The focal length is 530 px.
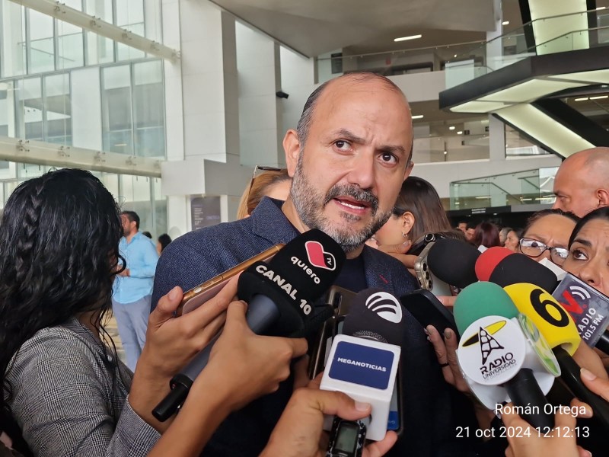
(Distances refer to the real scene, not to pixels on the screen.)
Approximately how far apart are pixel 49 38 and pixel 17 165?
276 cm

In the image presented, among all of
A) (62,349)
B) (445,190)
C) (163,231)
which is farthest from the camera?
(445,190)

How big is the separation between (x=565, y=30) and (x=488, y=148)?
6.11 m

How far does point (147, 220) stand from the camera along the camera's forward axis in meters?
12.6

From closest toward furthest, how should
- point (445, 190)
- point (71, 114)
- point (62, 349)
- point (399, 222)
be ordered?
point (62, 349) < point (399, 222) < point (71, 114) < point (445, 190)

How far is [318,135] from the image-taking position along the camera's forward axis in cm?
138

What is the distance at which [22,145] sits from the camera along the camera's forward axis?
873cm

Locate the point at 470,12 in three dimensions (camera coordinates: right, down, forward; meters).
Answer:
(4.47, -5.81, 14.13)

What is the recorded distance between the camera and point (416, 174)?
634 inches

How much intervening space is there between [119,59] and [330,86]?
11545mm

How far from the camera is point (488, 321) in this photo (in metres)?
0.84

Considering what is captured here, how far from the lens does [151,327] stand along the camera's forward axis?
0.92 meters

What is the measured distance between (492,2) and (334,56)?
17.0ft

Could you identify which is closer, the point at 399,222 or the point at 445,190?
the point at 399,222

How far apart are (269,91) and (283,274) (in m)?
15.3

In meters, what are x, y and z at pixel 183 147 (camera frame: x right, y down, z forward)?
(-3.01, -2.02, 13.12)

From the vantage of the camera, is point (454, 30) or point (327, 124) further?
point (454, 30)

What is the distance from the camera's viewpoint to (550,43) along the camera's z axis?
1025 centimetres

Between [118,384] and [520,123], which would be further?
[520,123]

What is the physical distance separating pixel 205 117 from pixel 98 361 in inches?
483

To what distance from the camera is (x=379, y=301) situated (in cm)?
101

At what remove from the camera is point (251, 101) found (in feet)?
52.0

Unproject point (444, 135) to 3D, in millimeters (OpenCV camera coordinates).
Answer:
(4508, -2985, 16953)
